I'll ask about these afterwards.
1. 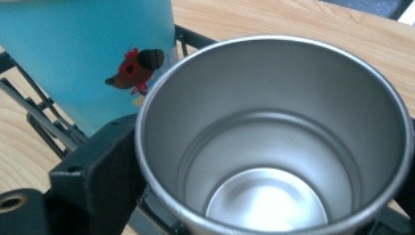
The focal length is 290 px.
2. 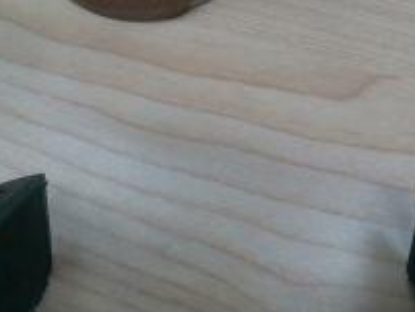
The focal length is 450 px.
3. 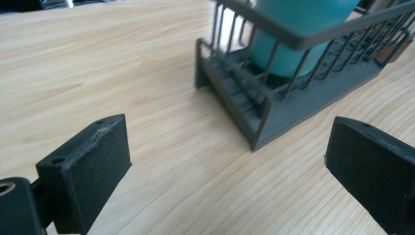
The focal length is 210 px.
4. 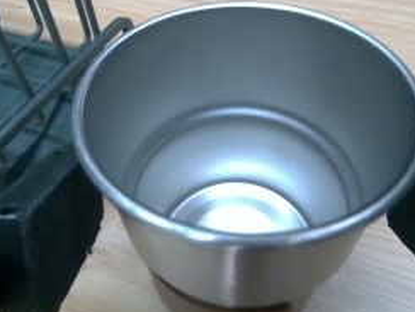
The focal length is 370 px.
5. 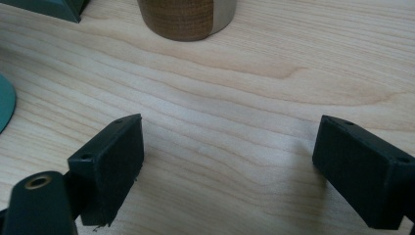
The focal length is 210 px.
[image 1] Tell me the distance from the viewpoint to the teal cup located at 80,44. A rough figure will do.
It's about 107 millimetres away.
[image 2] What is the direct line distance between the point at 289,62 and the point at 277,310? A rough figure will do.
They're about 70 millimetres apart.
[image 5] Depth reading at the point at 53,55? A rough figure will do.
Around 133 millimetres.
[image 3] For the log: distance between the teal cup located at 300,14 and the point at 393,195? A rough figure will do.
Approximately 117 millimetres.
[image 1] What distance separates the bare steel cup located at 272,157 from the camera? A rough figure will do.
Around 129 millimetres.
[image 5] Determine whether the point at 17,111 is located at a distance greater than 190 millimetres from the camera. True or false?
False.
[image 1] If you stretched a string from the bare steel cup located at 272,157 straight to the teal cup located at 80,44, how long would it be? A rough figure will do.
Estimated: 90 millimetres.
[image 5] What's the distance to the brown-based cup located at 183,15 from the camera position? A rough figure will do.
118 millimetres from the camera.
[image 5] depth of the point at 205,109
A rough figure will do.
The depth is 114 millimetres.
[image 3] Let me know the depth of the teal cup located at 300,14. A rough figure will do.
The camera is 137 millimetres from the teal cup located at 300,14.
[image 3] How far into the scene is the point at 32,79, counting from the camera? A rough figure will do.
Roughly 217 millimetres from the viewpoint.
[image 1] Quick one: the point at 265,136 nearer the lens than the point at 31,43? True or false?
False.
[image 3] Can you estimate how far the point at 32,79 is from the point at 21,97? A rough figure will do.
It's about 27 millimetres.
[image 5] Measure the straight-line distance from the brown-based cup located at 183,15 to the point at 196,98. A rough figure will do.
That's roughly 47 millimetres.
